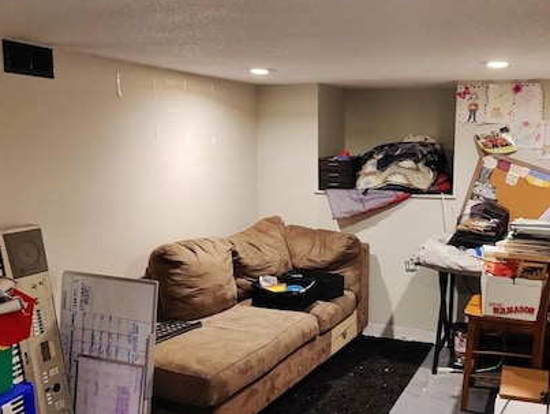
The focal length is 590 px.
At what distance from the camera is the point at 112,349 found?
2.90m

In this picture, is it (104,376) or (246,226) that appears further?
(246,226)

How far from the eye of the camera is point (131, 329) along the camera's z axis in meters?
2.86

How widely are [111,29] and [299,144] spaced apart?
8.23 ft

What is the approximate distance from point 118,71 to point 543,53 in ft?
7.67

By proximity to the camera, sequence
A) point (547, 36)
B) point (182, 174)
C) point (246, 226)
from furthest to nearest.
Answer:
point (246, 226) > point (182, 174) > point (547, 36)

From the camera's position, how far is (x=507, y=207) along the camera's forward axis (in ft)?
13.9

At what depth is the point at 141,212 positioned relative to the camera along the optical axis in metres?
3.75

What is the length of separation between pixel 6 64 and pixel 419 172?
2.98 metres

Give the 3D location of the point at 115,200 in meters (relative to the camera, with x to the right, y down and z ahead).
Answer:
(-0.92, -0.03, 3.54)

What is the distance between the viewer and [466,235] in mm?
4072

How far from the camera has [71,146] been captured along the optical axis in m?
3.24

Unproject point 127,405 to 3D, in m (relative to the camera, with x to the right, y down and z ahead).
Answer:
(-0.70, 0.95, 2.82)

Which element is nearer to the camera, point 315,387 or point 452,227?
point 315,387

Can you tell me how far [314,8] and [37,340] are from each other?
6.42 feet

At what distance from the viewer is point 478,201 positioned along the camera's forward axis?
14.2 ft

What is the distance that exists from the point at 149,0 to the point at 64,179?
1.44m

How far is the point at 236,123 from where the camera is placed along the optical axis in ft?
15.6

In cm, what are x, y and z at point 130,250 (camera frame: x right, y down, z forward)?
(-87, 27, 366)

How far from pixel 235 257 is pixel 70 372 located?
1462 millimetres

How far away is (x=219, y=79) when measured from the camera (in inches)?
176

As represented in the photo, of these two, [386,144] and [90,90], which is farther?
[386,144]

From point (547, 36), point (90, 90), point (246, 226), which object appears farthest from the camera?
point (246, 226)
